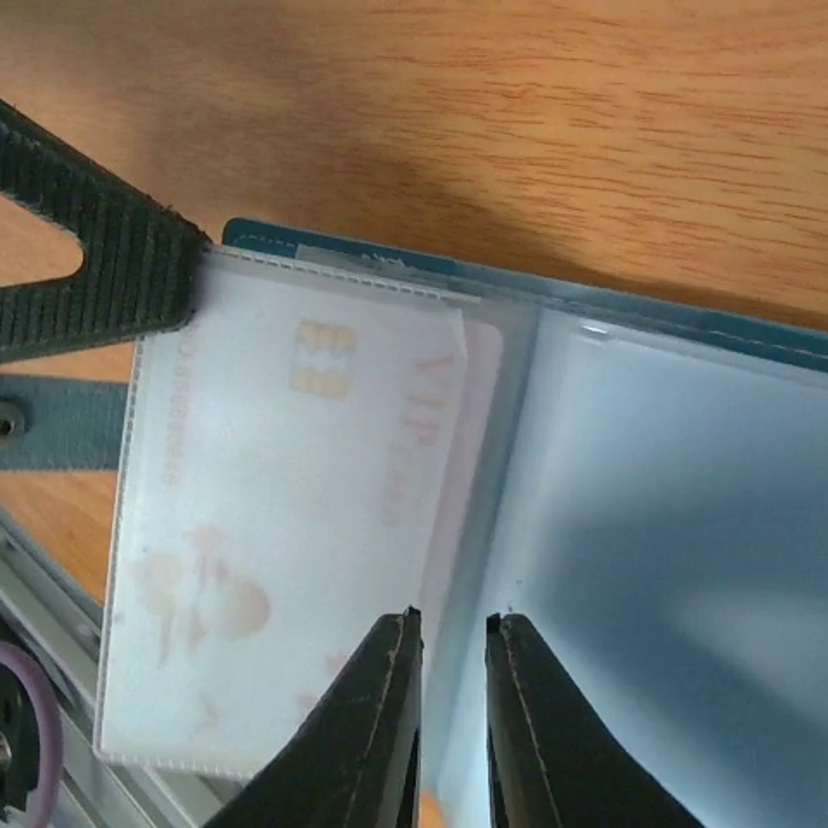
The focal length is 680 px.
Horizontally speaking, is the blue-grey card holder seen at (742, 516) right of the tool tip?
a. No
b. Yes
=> b. Yes
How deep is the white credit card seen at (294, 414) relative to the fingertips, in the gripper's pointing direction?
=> 2.2 centimeters
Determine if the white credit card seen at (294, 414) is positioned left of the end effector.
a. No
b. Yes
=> b. Yes
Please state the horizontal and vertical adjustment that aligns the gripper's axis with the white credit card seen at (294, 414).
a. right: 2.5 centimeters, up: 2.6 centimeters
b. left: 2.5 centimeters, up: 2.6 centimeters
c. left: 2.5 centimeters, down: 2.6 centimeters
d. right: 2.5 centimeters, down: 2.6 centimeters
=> b. left: 2.5 centimeters, up: 2.6 centimeters
